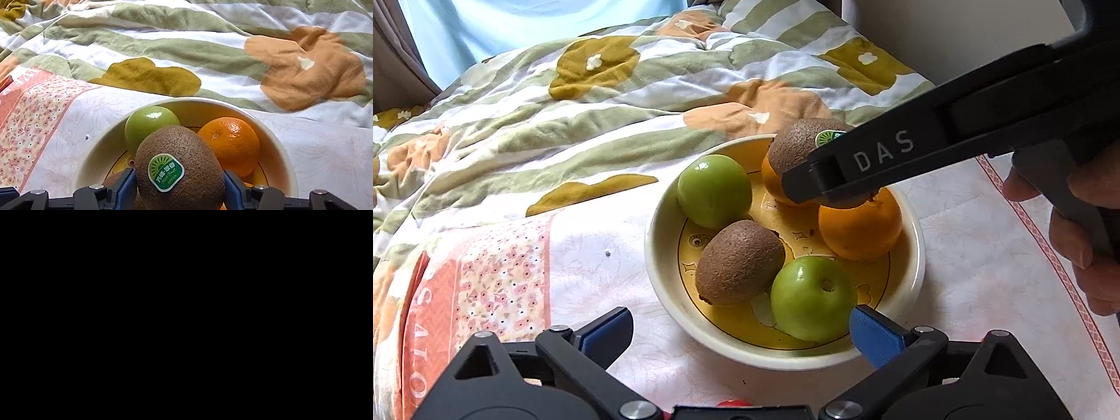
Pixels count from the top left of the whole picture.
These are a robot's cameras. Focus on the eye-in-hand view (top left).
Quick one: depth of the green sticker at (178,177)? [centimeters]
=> roughly 12 centimeters
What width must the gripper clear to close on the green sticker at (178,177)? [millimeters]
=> roughly 17 millimeters
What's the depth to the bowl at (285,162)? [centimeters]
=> roughly 21 centimeters
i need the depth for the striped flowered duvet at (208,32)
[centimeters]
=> roughly 63 centimeters
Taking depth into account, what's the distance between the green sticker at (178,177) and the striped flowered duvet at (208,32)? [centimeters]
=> roughly 57 centimeters
